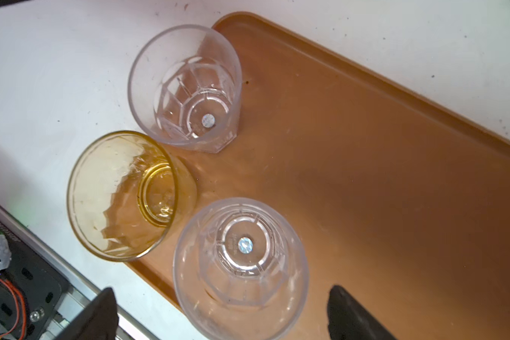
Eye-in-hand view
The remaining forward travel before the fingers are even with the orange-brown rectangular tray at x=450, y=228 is 0.105 metres.
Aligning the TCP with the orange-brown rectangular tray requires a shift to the right.
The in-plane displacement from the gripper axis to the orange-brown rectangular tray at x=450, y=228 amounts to 0.202 metres right and 0.063 metres down.
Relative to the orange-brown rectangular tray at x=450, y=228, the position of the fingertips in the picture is lower.
